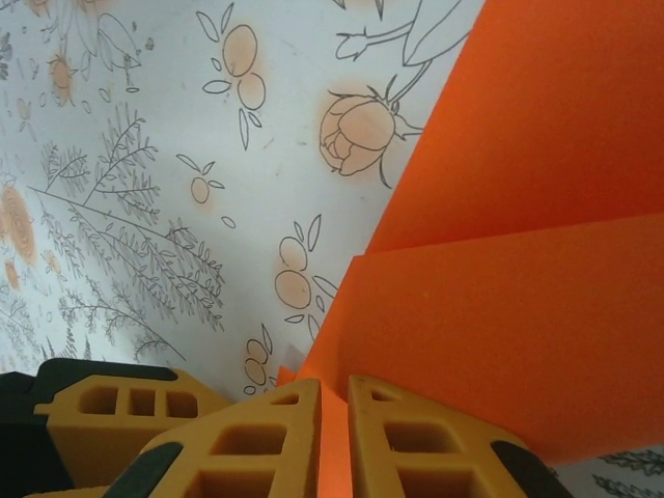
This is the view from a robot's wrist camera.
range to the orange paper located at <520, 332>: 6.2 cm
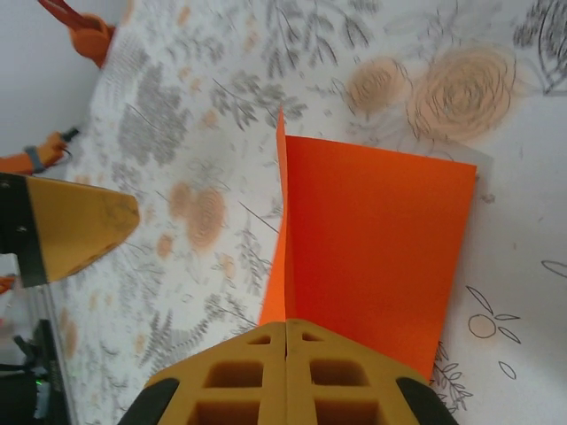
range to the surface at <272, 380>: 6.4 cm
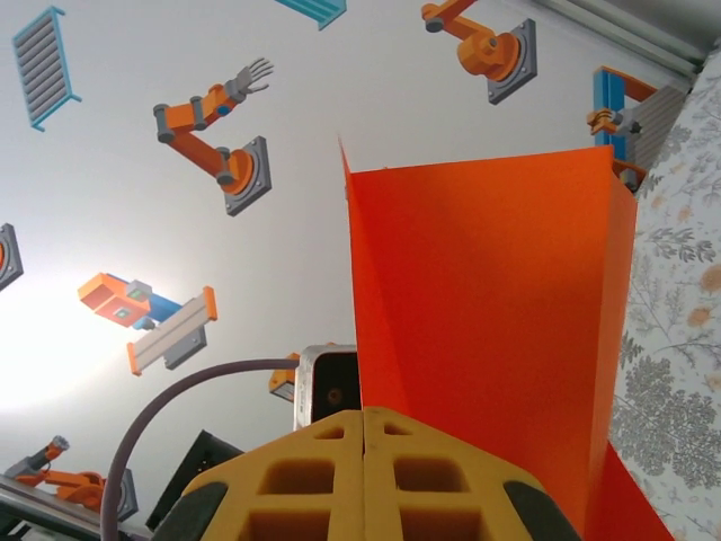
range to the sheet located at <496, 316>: 12.8 cm
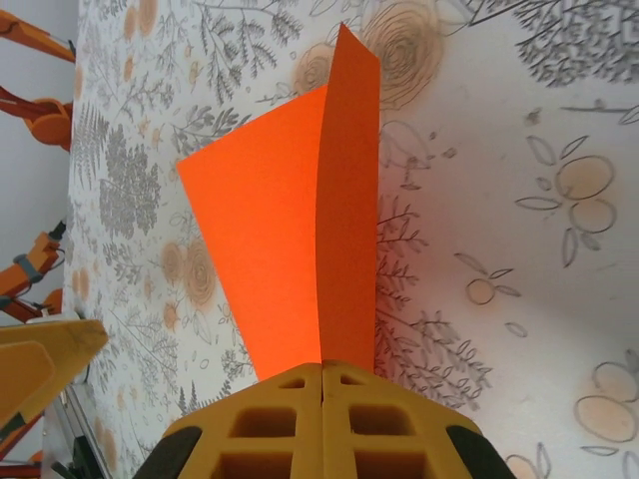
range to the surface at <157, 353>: 30.2 cm
